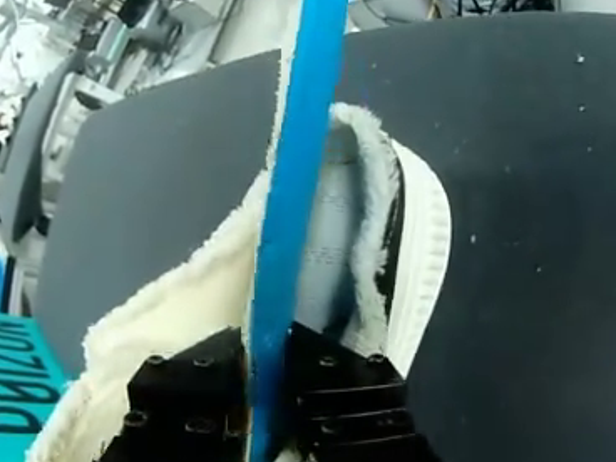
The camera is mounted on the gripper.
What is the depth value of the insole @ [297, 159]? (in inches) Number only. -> 3.0
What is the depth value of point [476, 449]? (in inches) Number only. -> 4.7
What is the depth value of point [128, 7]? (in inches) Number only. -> 67.4
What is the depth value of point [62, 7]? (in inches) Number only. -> 89.7
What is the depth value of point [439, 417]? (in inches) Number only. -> 5.2
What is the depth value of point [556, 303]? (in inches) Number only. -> 4.6
